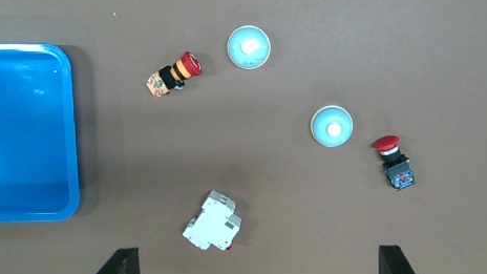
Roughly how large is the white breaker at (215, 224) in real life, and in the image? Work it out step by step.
Physical span ≈ 8.3 cm
Edges: (200, 248), (232, 201)
Apparent span = √((232 - 200)² + (248 - 201)²) = 57 px
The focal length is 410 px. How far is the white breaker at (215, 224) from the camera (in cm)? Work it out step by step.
Distance from the camera = focal length × physical span / apparent span = 410 × 8.3 / 57 = 59.7 cm
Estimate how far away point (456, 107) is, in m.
0.629
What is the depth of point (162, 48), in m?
0.610
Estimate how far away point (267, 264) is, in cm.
65.4
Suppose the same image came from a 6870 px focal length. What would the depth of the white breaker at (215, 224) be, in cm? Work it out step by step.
Distance from the camera = focal length × physical span / apparent span = 6870 × 8.3 / 57 = 1000.4 cm
